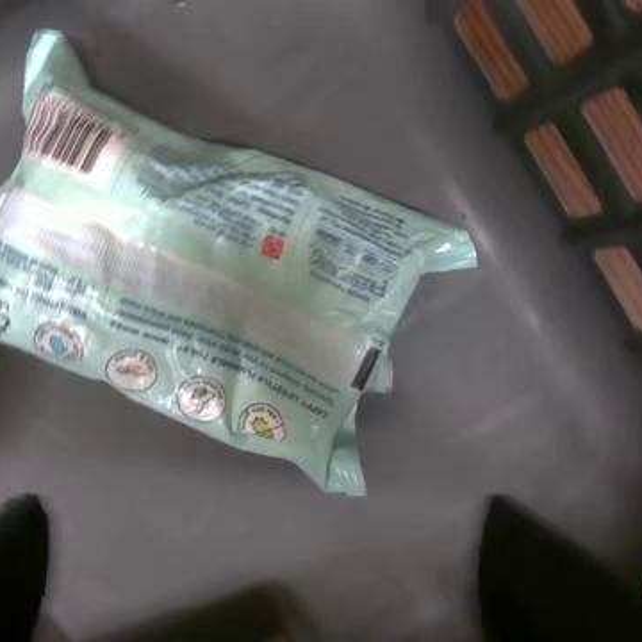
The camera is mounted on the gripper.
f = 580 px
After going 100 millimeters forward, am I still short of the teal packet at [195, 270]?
No.
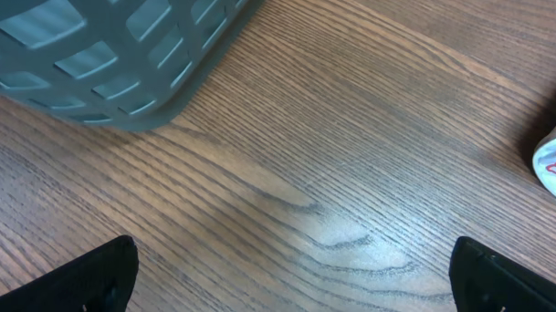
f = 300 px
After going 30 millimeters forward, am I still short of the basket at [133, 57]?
Yes.
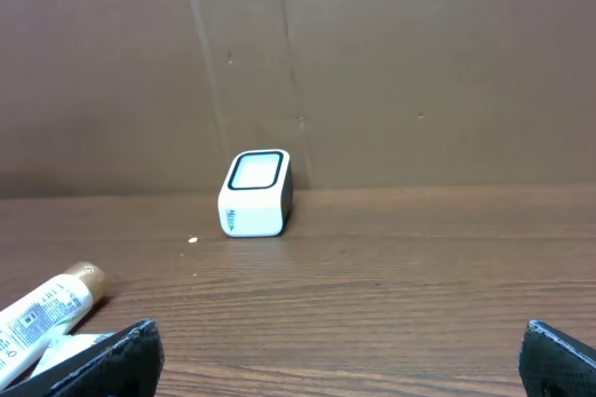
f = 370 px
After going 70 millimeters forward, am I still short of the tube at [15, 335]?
Yes.
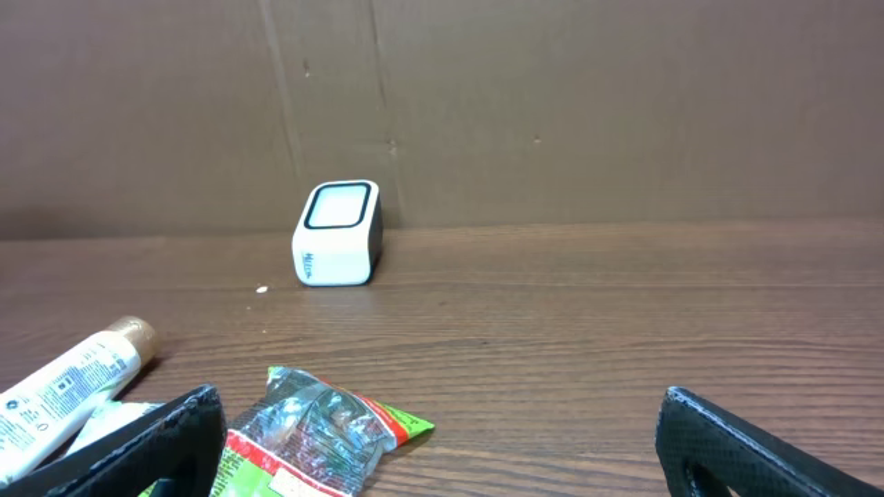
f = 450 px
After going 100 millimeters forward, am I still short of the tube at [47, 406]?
Yes.
